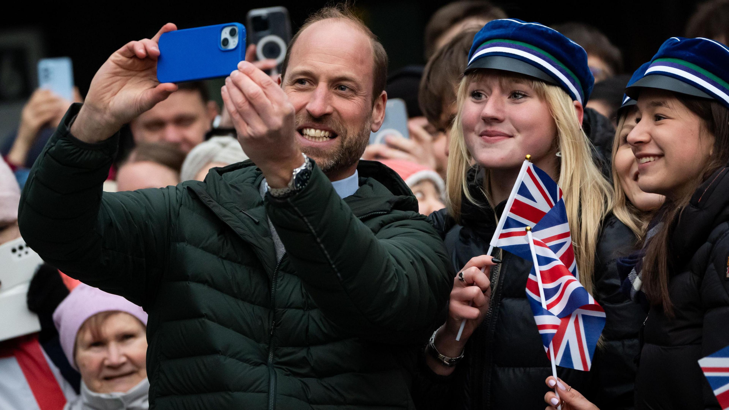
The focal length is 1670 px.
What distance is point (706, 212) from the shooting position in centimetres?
427

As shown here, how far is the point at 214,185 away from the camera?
188 inches

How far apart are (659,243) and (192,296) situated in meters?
1.28

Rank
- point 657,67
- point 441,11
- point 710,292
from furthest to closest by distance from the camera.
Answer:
point 441,11 → point 657,67 → point 710,292

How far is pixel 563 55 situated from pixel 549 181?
1.66 feet

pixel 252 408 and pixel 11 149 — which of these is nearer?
pixel 252 408

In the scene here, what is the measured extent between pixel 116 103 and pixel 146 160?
17.0 feet

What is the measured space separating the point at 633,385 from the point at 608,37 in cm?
1093

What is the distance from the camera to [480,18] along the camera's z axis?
10.00 metres

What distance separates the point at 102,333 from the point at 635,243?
9.70 feet

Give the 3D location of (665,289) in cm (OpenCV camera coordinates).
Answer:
(80, 23, 445)

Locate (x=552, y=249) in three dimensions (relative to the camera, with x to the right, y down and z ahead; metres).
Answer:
(0.57, 0.14, 5.03)

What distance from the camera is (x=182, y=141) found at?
10.4m

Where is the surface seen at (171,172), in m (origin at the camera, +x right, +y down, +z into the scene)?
(-1.07, -0.18, 9.20)

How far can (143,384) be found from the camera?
7227 mm

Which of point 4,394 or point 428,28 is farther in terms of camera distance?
point 428,28

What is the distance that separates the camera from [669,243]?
178 inches

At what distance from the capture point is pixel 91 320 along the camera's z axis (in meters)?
7.25

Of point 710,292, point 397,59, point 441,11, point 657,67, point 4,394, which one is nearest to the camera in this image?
point 710,292

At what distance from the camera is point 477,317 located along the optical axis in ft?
16.4

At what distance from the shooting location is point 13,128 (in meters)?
17.0

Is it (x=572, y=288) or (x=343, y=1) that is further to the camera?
(x=343, y=1)

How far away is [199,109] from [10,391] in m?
3.82
